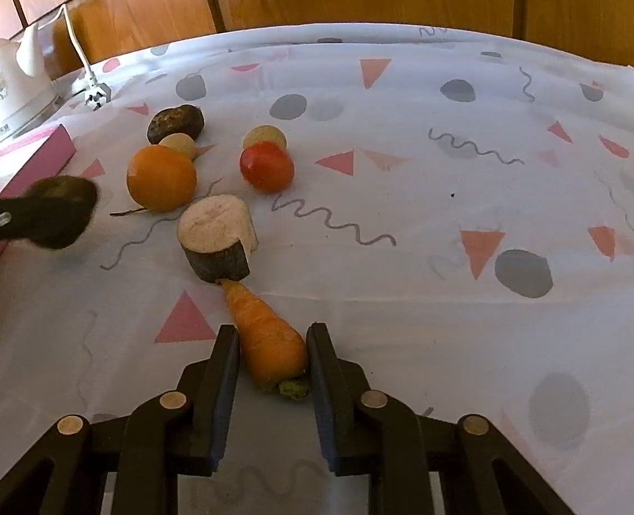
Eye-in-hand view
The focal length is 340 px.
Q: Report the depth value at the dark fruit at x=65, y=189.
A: It's 13.6 centimeters away.
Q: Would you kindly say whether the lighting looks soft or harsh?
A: Soft and slightly dim
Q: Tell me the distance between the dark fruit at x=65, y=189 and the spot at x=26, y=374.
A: Best guess: 9.5 centimeters.
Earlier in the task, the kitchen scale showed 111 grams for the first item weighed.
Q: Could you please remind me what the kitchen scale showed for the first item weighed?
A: The kitchen scale showed 111 grams for the first item.
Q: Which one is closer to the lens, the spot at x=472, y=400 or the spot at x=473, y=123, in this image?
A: The spot at x=472, y=400, it seems.
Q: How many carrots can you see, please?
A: One carrot
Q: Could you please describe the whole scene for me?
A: Several pieces of produce, including a carrot, a round orange item and a shiny red one, sit on a white cloth printed with pink triangles, grey spots and squiggles. Two dark gripper fingers reach in from the bottom on either side of the carrot. A white appliance and part of a pink box are at the left, with wooden panels behind.
